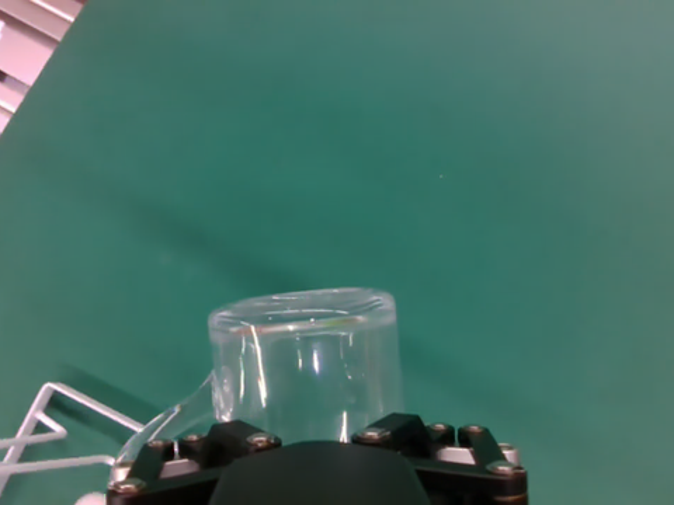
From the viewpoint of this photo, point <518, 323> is 41.5 cm away.
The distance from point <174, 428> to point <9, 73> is 28.4 cm.
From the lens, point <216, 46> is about 45.7 cm away.
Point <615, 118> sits 43.5 cm from the camera.
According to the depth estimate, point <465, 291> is 42.0 cm from the camera.
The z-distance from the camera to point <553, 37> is 44.6 cm.
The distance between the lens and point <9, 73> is 46.1 cm.
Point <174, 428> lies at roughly 40.8 cm from the camera.
